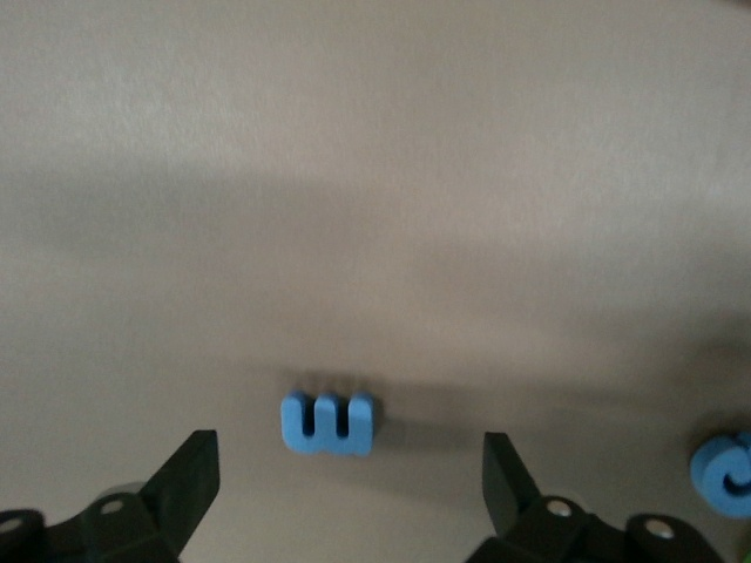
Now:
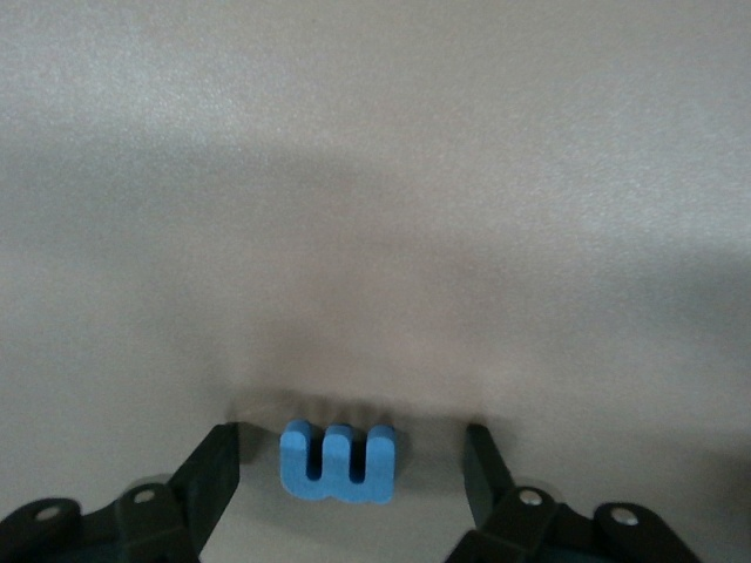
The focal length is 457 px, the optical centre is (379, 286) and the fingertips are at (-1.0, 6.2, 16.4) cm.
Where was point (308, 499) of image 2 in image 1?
[304, 452]
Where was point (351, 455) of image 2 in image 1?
[339, 417]
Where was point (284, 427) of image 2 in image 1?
[284, 397]
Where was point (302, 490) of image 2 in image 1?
[299, 446]
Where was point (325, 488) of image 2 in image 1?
[319, 444]
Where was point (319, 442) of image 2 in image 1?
[312, 408]
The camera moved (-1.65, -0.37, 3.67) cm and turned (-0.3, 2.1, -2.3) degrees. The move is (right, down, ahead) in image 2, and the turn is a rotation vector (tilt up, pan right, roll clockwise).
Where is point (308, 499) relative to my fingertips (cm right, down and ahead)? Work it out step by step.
Match in image 1: (304, 452)
Lens distortion: small
With the camera's turn undone = (304, 452) rotated by (0.3, -2.1, 2.3) degrees = (280, 447)
Disparity in y = 447 - 499 = -52 px
Pixels from centre = 447 - 286 = 161 px
Depth = (focal length * move down - pixels from centre * move ahead) / disparity = (457 * (-0.37) - 161 * 3.67) / (-52) = (-169.09 - 590.87) / (-52) = -759.96 / (-52) = 14.6 cm
Right of the camera = (x - centre x) * depth / focal length = (308 - 379) * 14.6 / 457 = -2.3 cm
Down from the camera = (y - centre y) * depth / focal length = (499 - 286) * 14.6 / 457 = 6.8 cm
Offset = (right, down, depth) - fingertips = (-2.3, 6.8, 14.6) - (-1.0, 6.2, 16.4) = (-1.3, 0.6, -1.8) cm
Between the fingers? yes
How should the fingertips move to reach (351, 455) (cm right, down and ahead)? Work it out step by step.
Match in image 1: (339, 417)
Lens distortion: small
With the camera's turn undone = (339, 417) rotated by (0.3, -2.1, 2.3) degrees = (317, 413)
Disparity in y = 413 - 455 = -42 px
Pixels from centre = 413 - 286 = 127 px
Depth = (focal length * move down - pixels from centre * move ahead) / disparity = (457 * (-0.37) - 127 * 3.67) / (-42) = (-169.09 - 466.09) / (-42) = -635.18 / (-42) = 15.1 cm
Right of the camera = (x - centre x) * depth / focal length = (351 - 379) * 15.1 / 457 = -0.9 cm
Down from the camera = (y - centre y) * depth / focal length = (455 - 286) * 15.1 / 457 = 5.6 cm
Offset = (right, down, depth) - fingertips = (-0.9, 5.6, 15.1) - (-1.0, 6.2, 16.4) = (0.1, -0.6, -1.3) cm
Between the fingers? yes
